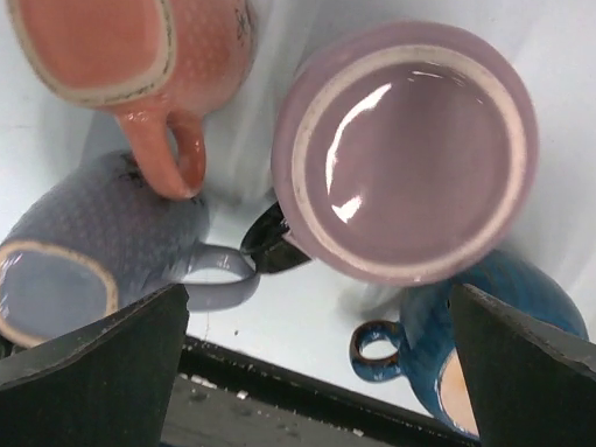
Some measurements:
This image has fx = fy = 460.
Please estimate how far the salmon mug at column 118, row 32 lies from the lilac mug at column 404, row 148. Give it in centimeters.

about 8.5 cm

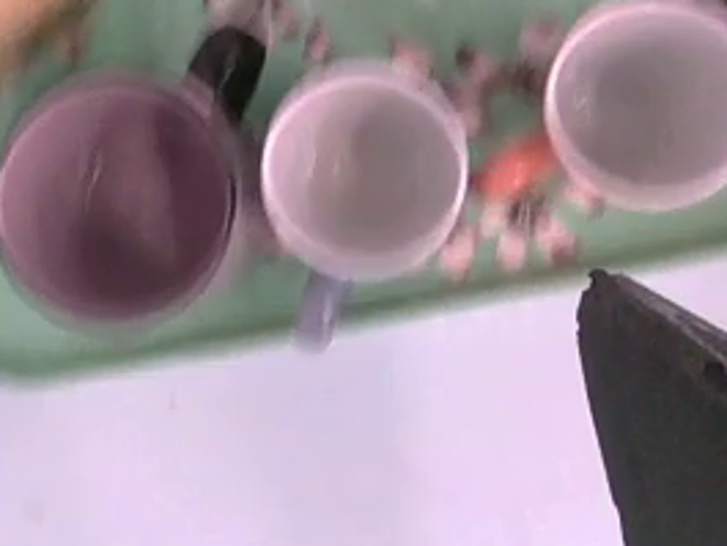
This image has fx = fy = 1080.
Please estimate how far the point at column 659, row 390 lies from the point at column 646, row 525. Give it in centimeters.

about 1.7 cm

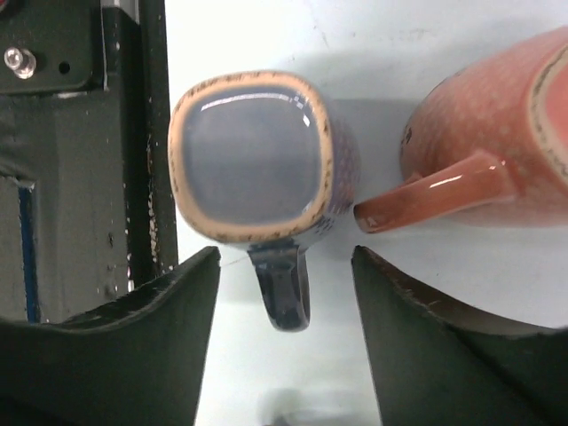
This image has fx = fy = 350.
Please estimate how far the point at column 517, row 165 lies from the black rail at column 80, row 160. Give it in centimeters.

about 19.4 cm

